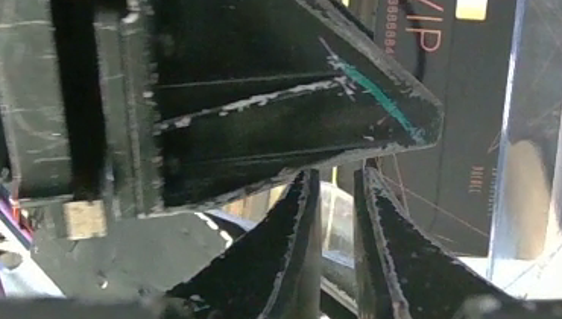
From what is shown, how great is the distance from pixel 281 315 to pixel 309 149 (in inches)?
3.86

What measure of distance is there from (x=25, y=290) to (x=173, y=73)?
0.365m

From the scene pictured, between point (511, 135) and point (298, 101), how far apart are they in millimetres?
73

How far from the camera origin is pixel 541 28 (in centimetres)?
19.0

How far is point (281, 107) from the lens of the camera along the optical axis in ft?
0.518

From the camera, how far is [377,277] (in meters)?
0.086

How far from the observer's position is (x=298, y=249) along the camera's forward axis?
0.096m

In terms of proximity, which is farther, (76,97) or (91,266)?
(91,266)

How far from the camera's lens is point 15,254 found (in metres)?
0.468

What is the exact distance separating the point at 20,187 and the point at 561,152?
157 mm

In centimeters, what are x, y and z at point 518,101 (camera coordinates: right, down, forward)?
(7.1, -1.7, 19.0)

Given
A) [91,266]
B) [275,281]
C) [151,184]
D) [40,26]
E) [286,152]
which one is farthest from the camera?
[91,266]

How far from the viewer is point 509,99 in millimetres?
188

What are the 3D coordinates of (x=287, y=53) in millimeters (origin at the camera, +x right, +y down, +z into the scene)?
(2, -24, 151)

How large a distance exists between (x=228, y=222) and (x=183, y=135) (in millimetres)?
177

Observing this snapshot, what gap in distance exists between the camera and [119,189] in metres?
0.138

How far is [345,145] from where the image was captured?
0.554 ft

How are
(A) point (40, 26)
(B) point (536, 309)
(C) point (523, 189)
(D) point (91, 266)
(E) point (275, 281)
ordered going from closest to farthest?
(B) point (536, 309)
(E) point (275, 281)
(A) point (40, 26)
(C) point (523, 189)
(D) point (91, 266)

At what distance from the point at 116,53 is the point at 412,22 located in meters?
0.122

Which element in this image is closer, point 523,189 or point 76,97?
point 76,97

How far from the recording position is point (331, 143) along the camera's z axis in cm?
16.8

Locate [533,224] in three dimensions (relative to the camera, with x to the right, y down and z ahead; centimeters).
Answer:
(8.2, 2.1, 20.8)

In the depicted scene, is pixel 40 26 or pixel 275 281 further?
pixel 40 26
